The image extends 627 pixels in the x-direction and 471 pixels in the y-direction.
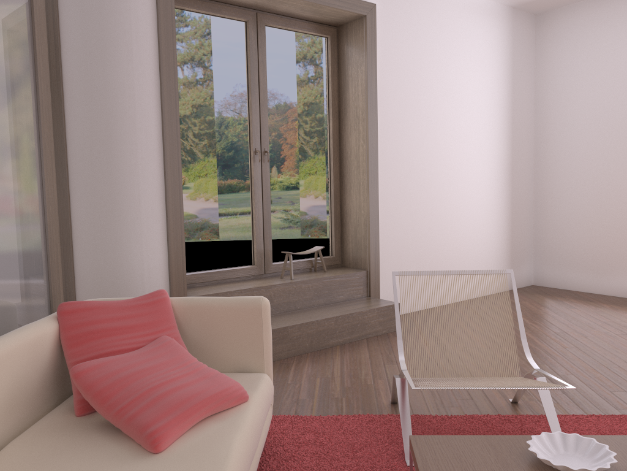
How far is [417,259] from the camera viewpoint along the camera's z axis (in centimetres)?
541

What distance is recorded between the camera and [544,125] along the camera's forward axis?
6455mm

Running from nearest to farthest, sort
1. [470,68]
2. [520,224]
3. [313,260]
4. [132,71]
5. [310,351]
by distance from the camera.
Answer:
[132,71]
[310,351]
[313,260]
[470,68]
[520,224]

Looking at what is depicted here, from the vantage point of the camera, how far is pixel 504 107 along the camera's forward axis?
6.16 meters

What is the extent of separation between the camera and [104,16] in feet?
11.8

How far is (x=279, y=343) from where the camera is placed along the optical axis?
3970 mm

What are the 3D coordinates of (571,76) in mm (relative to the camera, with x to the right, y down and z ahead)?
(2923, -1800, 6150)

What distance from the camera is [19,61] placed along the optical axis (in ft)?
7.75

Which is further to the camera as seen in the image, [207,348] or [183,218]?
[183,218]

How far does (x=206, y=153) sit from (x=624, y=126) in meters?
4.40

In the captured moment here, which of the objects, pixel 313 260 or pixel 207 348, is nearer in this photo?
pixel 207 348

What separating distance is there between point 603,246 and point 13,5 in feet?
19.3

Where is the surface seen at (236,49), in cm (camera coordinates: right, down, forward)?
(-64, -154, 449)

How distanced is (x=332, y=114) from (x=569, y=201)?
310 centimetres

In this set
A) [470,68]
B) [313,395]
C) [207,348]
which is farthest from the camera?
[470,68]

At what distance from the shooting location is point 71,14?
3617 millimetres

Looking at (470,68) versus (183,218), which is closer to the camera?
(183,218)

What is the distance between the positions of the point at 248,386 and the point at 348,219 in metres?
3.10

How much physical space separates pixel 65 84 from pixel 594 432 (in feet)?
12.4

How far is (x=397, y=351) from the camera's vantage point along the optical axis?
4130 mm

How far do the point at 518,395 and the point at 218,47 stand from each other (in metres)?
3.36

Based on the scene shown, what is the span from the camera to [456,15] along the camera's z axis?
5.58m

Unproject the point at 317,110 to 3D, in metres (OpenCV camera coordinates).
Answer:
(0.04, -1.15, 5.03)
